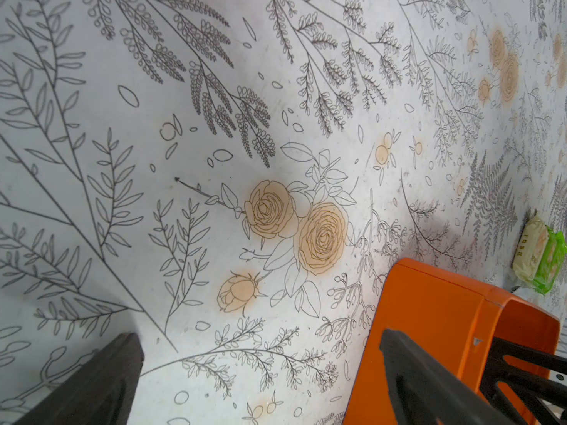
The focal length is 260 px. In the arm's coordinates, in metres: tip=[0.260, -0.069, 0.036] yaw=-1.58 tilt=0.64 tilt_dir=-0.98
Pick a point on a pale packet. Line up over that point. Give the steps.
Pale packet: pixel (531, 248)
Spot straight below the gripper: (222, 305)
Offset right in the picture ≈ 0.402 m
Offset up in the picture ≈ -0.040 m, after correcting for the viewing angle (in raw pixels, the point is above the landing spot)
Picture right, in the arm's axes = (cos(yaw), sin(yaw)) = (cos(-1.58), sin(-1.58)) = (-0.009, -1.000)
Picture up, in the arm's axes = (-sin(yaw), cos(yaw)) = (1.000, -0.009)
Move = offset right × picture right + offset up × picture up = 0.402 × (-0.009, -1.000) + (-0.040) × (1.000, -0.009) = (-0.044, -0.402) m
New position = tip + move = (0.260, -0.069) + (-0.044, -0.402) = (0.216, -0.471) m
Length of the move = √((-0.044)² + (-0.402)²) = 0.404 m
Lined up before moving (within 0.02 m)? 0.404 ≥ 0.02, so no
